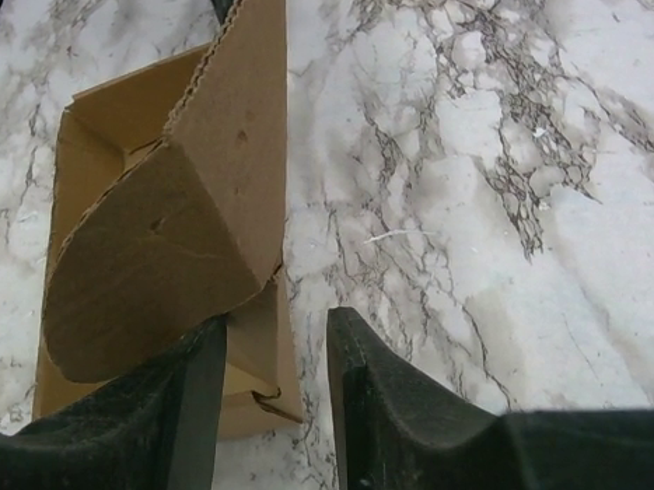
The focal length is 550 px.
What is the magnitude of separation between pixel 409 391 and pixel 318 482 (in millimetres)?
175

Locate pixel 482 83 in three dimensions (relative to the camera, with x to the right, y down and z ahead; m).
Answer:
(0.102, -0.106, 0.367)

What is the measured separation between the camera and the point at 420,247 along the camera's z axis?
0.303 metres

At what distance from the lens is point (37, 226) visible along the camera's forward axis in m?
0.320

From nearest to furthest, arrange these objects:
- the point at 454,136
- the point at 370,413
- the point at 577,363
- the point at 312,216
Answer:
the point at 370,413 → the point at 577,363 → the point at 312,216 → the point at 454,136

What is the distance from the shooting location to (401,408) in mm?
81

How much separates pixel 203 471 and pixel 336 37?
34.9 cm

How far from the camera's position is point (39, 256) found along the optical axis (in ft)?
1.014

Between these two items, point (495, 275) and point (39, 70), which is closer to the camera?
point (495, 275)

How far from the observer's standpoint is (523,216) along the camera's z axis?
311mm

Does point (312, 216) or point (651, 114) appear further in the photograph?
point (651, 114)

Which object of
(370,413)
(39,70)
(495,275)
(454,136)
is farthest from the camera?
(39,70)

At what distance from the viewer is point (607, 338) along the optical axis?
273 mm

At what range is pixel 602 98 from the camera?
1.166 ft

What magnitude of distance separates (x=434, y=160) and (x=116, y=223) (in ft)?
0.866

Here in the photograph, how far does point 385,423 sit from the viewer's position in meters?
0.072

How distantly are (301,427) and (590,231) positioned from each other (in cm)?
18.6

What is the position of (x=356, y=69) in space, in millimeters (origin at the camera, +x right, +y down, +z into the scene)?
(20, -120, 378)

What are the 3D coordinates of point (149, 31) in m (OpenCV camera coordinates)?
(-0.135, -0.162, 0.410)

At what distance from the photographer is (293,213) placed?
31.8 cm

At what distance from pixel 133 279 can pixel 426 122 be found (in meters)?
0.276

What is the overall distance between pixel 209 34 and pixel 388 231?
21.5 cm
